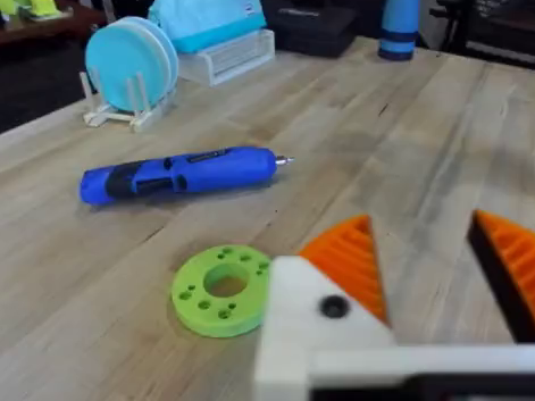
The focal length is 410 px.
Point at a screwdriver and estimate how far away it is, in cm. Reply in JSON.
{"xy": [181, 175], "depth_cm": 43.9}
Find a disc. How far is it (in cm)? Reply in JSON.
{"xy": [223, 290], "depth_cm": 35.8}
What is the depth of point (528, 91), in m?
0.75
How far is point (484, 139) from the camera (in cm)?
59.9
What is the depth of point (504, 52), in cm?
159.5
